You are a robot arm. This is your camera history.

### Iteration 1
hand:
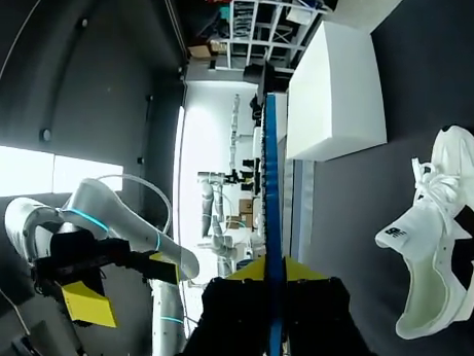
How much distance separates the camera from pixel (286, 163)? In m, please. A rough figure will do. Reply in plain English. The camera is 1.4 m from pixel (286, 163).
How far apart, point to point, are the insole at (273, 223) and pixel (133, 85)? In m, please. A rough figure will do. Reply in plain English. approx 4.7 m
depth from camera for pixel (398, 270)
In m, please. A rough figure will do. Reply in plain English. 0.3 m, roughly.
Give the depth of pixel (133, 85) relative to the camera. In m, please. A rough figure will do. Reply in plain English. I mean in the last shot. About 3.8 m from the camera.

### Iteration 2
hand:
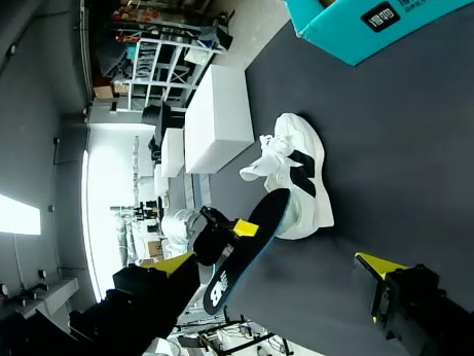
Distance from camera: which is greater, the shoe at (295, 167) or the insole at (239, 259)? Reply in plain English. The shoe, by depth.
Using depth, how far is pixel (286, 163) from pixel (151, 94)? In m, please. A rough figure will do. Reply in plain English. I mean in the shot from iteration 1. ~4.4 m

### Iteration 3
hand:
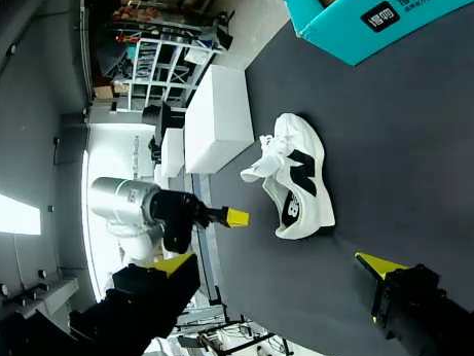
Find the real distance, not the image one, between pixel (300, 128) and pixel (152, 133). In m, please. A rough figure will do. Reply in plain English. Roughly 4.8 m in a straight line.
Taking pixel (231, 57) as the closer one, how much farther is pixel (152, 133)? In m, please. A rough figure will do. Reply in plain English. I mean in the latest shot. Just about 1.8 m.
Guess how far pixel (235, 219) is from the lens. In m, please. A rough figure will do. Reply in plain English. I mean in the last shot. Maybe 0.4 m.
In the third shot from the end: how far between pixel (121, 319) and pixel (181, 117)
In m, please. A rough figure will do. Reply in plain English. The distance is about 4.4 m.
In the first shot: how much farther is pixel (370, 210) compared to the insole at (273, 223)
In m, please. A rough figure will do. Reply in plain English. 0.4 m farther.
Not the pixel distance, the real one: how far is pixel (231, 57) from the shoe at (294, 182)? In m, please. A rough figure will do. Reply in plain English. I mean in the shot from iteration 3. My estimate is 3.0 m.
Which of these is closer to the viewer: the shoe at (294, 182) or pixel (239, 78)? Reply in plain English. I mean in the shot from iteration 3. Looks like the shoe at (294, 182).
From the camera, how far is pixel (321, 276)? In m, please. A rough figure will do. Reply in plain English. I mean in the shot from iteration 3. 0.4 m or so.
